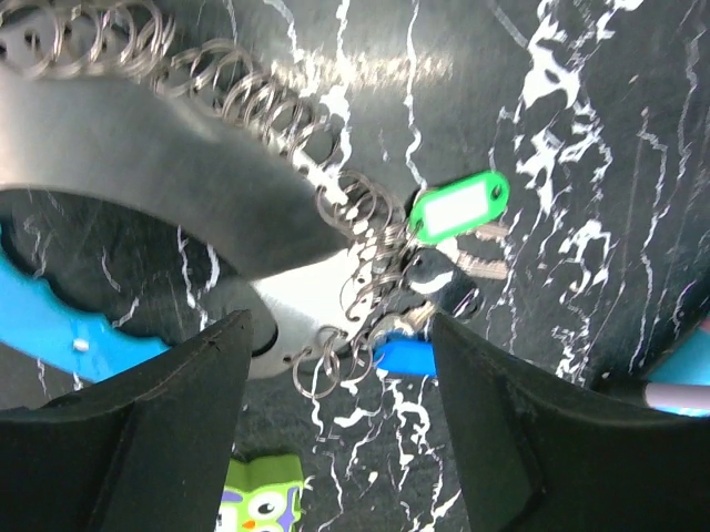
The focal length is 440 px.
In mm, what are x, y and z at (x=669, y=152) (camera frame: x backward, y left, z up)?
(-212, -160, 58)

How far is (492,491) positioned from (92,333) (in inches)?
5.93

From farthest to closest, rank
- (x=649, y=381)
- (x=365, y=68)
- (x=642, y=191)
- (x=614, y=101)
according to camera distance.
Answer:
(x=649, y=381) → (x=642, y=191) → (x=614, y=101) → (x=365, y=68)

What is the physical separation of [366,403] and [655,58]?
0.209 m

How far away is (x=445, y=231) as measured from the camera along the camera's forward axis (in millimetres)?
190

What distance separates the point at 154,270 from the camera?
169mm

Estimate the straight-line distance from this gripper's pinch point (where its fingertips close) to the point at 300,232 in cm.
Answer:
4.5

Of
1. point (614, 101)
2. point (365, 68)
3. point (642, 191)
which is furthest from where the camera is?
point (642, 191)

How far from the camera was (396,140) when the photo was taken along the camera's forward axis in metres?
0.174

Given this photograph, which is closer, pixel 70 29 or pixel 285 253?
pixel 70 29

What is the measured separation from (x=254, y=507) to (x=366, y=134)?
0.583 feet

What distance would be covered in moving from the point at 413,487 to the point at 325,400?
3.67 inches

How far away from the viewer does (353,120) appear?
0.166 m

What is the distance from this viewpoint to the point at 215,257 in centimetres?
17.3

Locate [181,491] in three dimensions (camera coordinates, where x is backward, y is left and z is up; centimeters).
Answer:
(-8.6, 3.3, -4.5)

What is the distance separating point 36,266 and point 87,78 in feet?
0.230

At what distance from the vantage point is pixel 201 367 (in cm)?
9.7

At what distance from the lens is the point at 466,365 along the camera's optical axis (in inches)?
4.22

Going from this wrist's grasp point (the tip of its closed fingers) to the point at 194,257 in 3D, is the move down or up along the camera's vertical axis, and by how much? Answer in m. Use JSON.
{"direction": "up", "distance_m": 0.023}

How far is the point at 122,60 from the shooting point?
0.449 feet

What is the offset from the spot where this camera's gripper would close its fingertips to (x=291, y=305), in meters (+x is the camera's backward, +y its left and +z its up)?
(-0.037, 0.022, 0.003)

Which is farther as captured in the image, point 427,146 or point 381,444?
point 381,444

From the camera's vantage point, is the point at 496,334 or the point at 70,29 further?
the point at 496,334

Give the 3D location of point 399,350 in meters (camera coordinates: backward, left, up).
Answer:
(-0.207, -0.025, -0.039)

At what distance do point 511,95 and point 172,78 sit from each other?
13.2 centimetres

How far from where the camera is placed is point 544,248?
0.705 feet

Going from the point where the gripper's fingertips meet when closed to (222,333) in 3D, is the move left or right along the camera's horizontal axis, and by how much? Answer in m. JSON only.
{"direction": "left", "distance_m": 0.032}
